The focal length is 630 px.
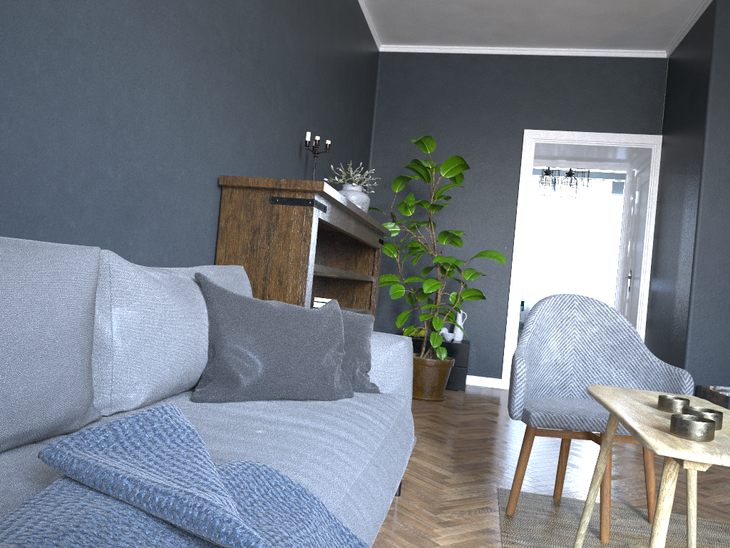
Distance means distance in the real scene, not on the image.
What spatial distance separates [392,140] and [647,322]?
271 cm

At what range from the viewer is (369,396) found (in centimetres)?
202

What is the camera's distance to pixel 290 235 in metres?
2.60

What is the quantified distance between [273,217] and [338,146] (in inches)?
84.9

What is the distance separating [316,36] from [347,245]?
1.37 m

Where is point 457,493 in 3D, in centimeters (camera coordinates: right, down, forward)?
(36, 81, 245)

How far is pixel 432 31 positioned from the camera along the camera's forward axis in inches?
213

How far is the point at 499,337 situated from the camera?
5571 millimetres

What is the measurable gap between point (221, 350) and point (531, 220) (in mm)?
8912

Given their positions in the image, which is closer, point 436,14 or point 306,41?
point 306,41

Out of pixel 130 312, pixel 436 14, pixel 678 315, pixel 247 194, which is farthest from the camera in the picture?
pixel 436 14

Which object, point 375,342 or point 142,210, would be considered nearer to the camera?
point 142,210

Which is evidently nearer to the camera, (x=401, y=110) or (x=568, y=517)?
(x=568, y=517)

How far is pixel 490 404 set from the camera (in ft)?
15.1

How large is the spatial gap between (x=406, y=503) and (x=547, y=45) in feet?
14.8

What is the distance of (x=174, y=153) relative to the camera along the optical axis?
228cm

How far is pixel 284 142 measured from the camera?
3.46 metres

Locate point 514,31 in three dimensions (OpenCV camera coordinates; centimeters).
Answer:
(124, -210, 525)

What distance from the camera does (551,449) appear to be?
11.0 feet

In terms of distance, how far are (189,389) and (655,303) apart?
4.33 meters

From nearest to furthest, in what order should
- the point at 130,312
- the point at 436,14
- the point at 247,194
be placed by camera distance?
the point at 130,312 → the point at 247,194 → the point at 436,14

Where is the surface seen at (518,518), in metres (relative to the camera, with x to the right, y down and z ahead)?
(0.54, 0.82, 2.21)

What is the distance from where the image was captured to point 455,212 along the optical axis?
5.67m
